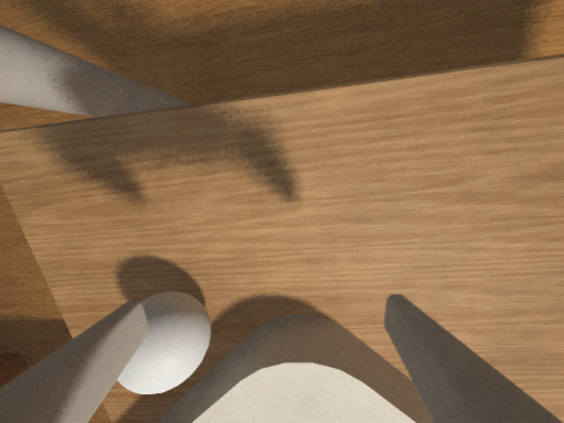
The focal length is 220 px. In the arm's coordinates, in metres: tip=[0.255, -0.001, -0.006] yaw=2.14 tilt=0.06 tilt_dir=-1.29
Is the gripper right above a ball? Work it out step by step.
Ball: pixel (169, 344)
Where the gripper would land: (278, 240)
Offset right in the image ≈ -0.058 m
Offset up in the image ≈ -0.041 m
Image right, in the arm's axes = (cos(yaw), sin(yaw)) = (cos(2.14), sin(2.14)) = (-0.539, 0.842)
Image up, in the arm's axes = (-sin(yaw), cos(yaw)) = (-0.842, -0.539)
Move = offset right × image right + offset up × image up = -0.058 × (-0.539, 0.842) + (-0.041) × (-0.842, -0.539) = (0.066, -0.027) m
New position = tip + move = (0.255, -0.001) + (0.066, -0.027) = (0.321, -0.028) m
Length of the move = √(0.066² + (-0.027)²) = 0.071 m
Lined up (within 0.02 m)? 0.071 ≥ 0.02, so no
